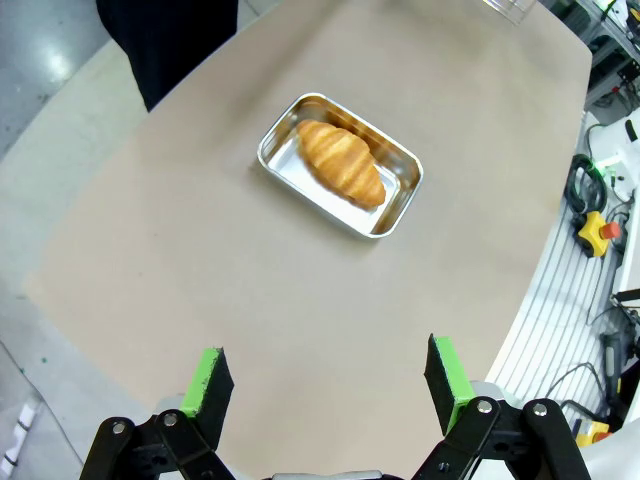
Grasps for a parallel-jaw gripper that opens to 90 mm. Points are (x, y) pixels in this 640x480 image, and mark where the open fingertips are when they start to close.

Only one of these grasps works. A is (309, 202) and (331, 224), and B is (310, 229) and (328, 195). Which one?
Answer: B

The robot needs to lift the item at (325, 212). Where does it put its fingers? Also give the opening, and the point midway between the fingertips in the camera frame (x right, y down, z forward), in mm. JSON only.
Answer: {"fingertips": [[308, 223], [331, 203]], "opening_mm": 39, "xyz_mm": [1, -40, 450]}

